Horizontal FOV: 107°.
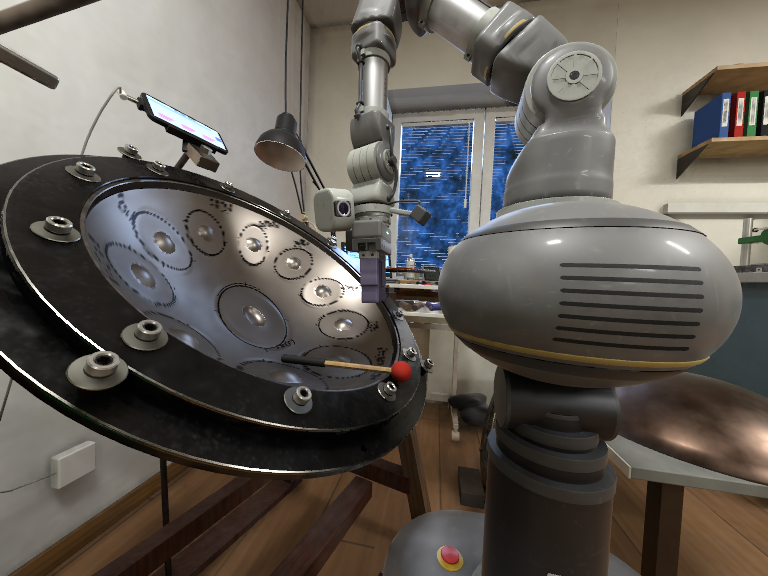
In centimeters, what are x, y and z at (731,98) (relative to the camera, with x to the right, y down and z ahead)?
(169.3, -92.3, 138.4)

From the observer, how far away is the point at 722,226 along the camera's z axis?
1539mm

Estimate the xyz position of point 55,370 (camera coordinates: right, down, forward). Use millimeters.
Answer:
(-248, 62, 214)

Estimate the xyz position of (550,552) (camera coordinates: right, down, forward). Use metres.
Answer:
(0.207, 0.329, 0.353)

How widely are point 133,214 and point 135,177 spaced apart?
60 mm

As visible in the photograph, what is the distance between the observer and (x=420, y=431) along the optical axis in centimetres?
145.0

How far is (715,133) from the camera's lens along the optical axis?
4.576 ft

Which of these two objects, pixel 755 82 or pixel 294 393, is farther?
pixel 755 82

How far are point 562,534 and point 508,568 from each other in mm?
99

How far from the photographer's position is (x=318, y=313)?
2.248 ft

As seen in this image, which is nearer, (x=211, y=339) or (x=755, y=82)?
(x=211, y=339)

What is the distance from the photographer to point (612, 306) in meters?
0.253

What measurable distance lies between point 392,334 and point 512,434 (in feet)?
0.977

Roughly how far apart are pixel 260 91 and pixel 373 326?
1.470 meters

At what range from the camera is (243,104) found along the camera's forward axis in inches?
52.31

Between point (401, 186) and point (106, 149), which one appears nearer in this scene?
point (106, 149)

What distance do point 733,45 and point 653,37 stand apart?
15.08 inches

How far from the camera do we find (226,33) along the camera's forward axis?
1.206 m

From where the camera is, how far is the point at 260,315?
59.6cm

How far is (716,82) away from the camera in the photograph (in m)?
1.443

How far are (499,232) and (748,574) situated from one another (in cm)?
129.8

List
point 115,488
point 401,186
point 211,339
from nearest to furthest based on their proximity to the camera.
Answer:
point 211,339
point 115,488
point 401,186

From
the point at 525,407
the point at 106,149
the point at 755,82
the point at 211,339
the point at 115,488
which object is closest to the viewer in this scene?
the point at 525,407
